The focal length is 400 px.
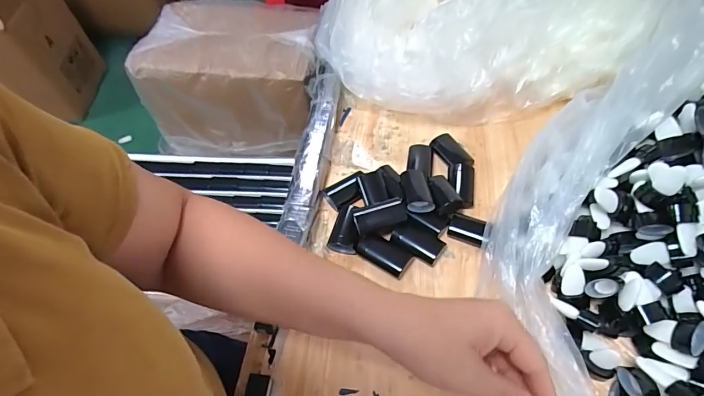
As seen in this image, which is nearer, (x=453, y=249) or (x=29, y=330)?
(x=29, y=330)

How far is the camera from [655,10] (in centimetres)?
53.8

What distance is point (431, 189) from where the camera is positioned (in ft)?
1.636

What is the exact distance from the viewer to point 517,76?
22.20 inches

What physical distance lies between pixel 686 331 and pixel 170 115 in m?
1.393

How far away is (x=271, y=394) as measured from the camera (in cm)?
37.5

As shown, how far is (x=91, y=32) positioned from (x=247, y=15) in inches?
42.11

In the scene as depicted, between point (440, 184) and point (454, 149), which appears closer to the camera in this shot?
point (440, 184)

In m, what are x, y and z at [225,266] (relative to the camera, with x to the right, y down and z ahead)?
(-0.095, 0.053, 0.311)

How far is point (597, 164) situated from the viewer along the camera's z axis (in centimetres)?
39.7

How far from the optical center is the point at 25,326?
16.4 centimetres

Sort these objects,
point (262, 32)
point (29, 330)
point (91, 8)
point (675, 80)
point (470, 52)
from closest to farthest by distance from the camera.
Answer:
point (29, 330) < point (675, 80) < point (470, 52) < point (262, 32) < point (91, 8)

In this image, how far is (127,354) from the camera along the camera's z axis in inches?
7.21

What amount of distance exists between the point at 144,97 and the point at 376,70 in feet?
3.305

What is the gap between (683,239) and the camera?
0.365m

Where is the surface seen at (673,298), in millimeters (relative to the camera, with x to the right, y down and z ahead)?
(313, 98, 364)

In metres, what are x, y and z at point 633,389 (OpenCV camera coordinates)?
(0.248, 0.168, 0.328)

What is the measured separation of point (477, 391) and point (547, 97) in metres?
0.466

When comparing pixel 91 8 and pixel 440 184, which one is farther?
pixel 91 8

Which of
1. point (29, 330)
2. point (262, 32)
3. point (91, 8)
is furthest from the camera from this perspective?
point (91, 8)

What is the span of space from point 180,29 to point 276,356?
125.1 cm

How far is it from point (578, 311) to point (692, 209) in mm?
148

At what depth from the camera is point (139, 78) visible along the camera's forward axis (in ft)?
3.977
